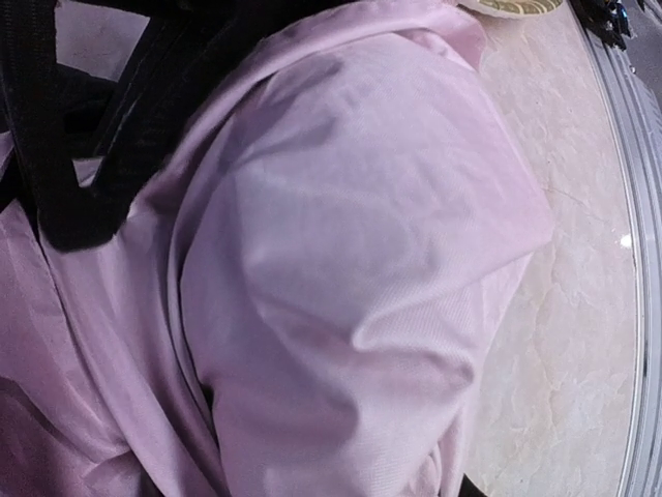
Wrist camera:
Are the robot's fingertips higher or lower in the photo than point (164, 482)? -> Higher.
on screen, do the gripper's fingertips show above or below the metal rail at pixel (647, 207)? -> Below.
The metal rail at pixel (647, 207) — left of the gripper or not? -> No.
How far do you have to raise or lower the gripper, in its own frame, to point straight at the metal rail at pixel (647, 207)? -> 2.9 cm up.
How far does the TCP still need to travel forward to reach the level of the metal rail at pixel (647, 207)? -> 12.2 cm.
